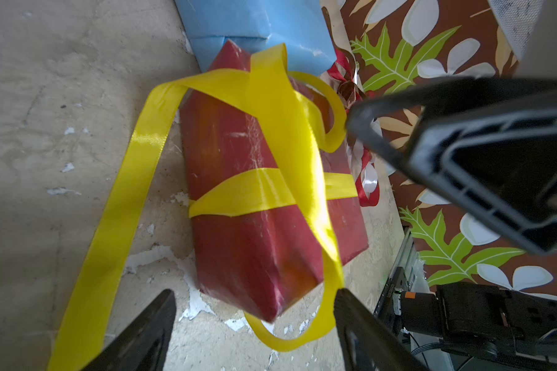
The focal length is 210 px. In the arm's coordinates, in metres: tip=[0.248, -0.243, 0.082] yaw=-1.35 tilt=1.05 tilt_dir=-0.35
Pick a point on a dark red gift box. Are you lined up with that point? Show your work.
Dark red gift box: at (258, 251)
Spot straight below the gripper: (256, 300)
Offset right in the picture ~ -0.001 m
Offset up in the picture ~ 0.020 m
Picture right, in the arm's axes = (cos(yaw), sin(yaw)) = (cos(-1.35), sin(-1.35)) = (0.219, -0.976)
Picture up, in the arm's axes = (-sin(yaw), cos(yaw)) = (0.976, 0.219)
Move = offset right * picture right + offset up * picture up = -0.001 * (0.219, -0.976) + 0.020 * (0.976, 0.219) = (0.019, 0.005) m
Target = tip + move = (0.248, -0.243) + (0.019, 0.005) = (0.267, -0.238) m
Length of the move = sqrt(0.019**2 + 0.005**2) = 0.01965 m
Lined up (within 0.02 m)? 0.01965 < 0.02, so yes
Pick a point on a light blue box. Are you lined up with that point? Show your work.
Light blue box: at (261, 23)
Spot straight below the gripper: (256, 300)
Offset right in the picture ~ -0.005 m (measured in the arm's xy plane; from this camera angle, the point appears right of the landing spot)
Offset up in the picture ~ 0.157 m
Picture right, in the arm's axes = (cos(yaw), sin(yaw)) = (cos(-1.35), sin(-1.35)) = (0.219, -0.976)
Picture up, in the arm's axes = (-sin(yaw), cos(yaw)) = (0.976, 0.219)
Move = offset right * picture right + offset up * picture up = -0.005 * (0.219, -0.976) + 0.157 * (0.976, 0.219) = (0.152, 0.039) m
Target = tip + move = (0.248, -0.243) + (0.152, 0.039) = (0.400, -0.204) m
Length of the move = sqrt(0.152**2 + 0.039**2) = 0.157 m
Lined up (within 0.02 m)? 0.157 >= 0.02, so no
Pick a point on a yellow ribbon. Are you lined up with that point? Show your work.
Yellow ribbon: at (87, 307)
Spot straight below the gripper: (256, 300)
Offset right in the picture ~ -0.054 m
Offset up in the picture ~ -0.004 m
Picture right, in the arm's axes = (cos(yaw), sin(yaw)) = (cos(-1.35), sin(-1.35)) = (0.219, -0.976)
Picture up, in the arm's axes = (-sin(yaw), cos(yaw)) = (0.976, 0.219)
Move = offset right * picture right + offset up * picture up = -0.054 * (0.219, -0.976) + (-0.004) * (0.976, 0.219) = (-0.016, 0.052) m
Target = tip + move = (0.248, -0.243) + (-0.016, 0.052) = (0.232, -0.191) m
Length of the move = sqrt((-0.016)**2 + 0.052**2) = 0.054 m
Lined up (within 0.02 m)? 0.054 >= 0.02, so no
